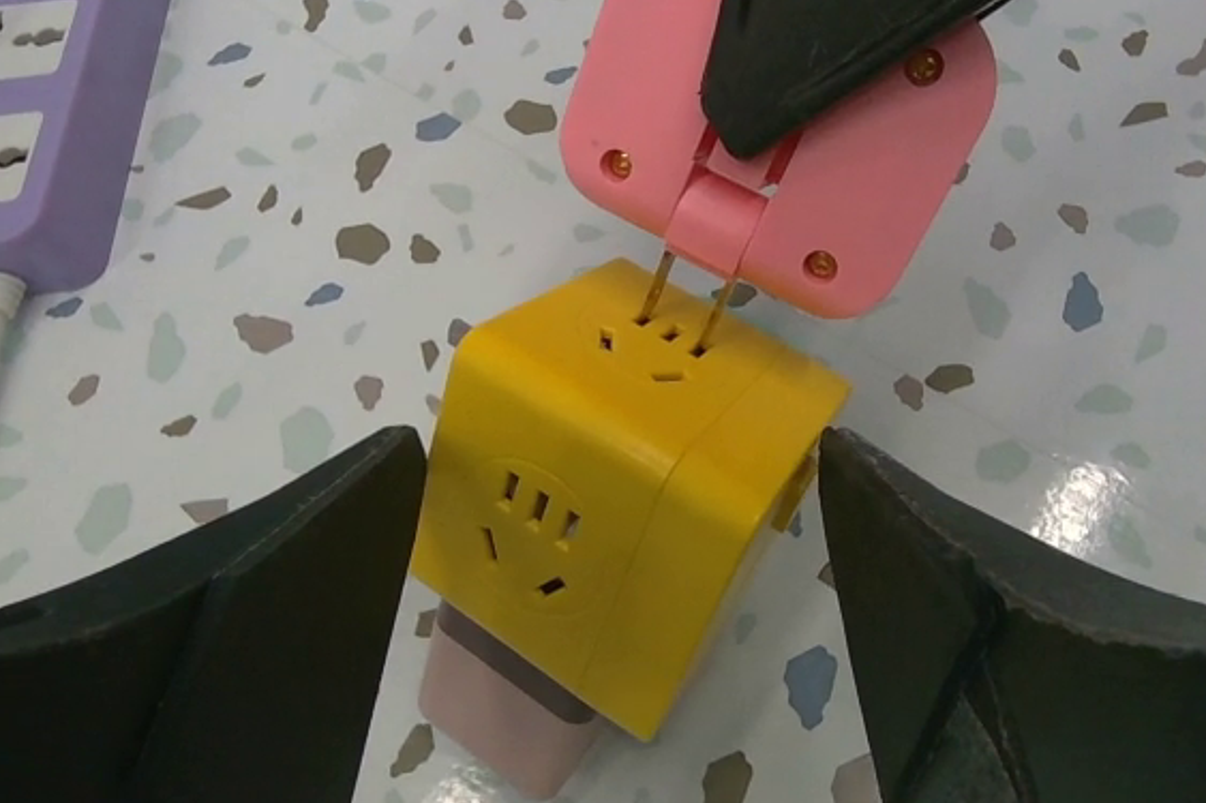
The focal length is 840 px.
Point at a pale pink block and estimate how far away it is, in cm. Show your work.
Position in the image: (502, 709)
Opposite edges: (427, 655), (578, 768)
Size in the image = √((578 − 427)² + (768 − 655)²) = 189 px
True size ≈ 4.1 cm
Depth = focal length × true size / size in the image = 840 × 4.1 / 189 = 18.2 cm
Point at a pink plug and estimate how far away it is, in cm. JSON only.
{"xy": [866, 195], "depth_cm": 13.2}
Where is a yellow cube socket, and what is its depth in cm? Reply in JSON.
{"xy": [609, 495], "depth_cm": 13.4}
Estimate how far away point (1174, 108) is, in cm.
27.5
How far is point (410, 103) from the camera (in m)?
0.293
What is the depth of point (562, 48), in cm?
30.1
